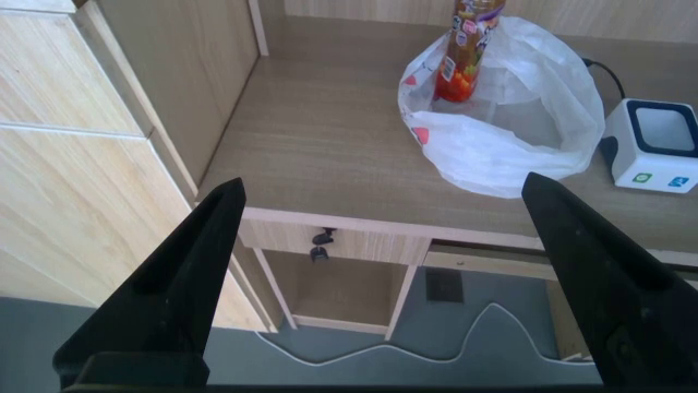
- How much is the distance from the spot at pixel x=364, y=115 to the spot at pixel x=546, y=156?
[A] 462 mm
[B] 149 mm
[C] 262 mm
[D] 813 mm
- [C] 262 mm
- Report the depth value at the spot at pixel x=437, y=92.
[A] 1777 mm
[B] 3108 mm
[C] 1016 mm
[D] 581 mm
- [D] 581 mm
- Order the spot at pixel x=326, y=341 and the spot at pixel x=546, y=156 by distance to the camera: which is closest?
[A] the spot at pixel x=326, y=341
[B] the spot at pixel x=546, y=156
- [B] the spot at pixel x=546, y=156
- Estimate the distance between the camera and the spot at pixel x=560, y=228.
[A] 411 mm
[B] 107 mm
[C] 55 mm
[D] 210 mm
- [B] 107 mm
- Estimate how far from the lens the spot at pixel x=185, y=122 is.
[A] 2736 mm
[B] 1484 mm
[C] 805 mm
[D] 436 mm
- [D] 436 mm
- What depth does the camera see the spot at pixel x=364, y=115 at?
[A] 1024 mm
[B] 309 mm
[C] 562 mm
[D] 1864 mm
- [C] 562 mm
